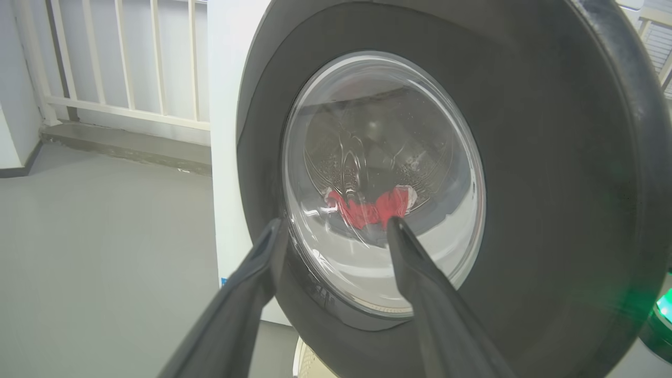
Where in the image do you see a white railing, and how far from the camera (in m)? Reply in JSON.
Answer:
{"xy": [121, 57], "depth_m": 1.093}

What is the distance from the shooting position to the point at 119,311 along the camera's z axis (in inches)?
23.14

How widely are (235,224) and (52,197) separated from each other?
3.480 ft

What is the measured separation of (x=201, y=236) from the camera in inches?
34.99

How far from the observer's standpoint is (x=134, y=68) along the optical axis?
1.11 m

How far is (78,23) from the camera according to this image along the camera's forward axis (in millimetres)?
1053

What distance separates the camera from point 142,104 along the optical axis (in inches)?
46.58

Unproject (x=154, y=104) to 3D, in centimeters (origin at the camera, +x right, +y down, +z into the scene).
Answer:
(-86.1, -37.2, 117.8)

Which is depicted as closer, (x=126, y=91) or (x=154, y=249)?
(x=154, y=249)

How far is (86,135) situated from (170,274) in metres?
1.12

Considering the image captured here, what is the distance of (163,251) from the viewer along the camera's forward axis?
79.3 centimetres

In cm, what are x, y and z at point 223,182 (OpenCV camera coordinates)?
(-20.7, 0.0, 46.8)

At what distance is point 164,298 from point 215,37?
0.64 metres

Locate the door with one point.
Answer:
(551, 183)

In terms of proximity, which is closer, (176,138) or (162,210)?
(162,210)

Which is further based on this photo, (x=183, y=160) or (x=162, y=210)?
(x=183, y=160)

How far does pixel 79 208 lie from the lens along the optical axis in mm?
930

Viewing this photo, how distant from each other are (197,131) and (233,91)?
3.402 ft

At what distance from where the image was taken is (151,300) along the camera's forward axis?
0.63 metres
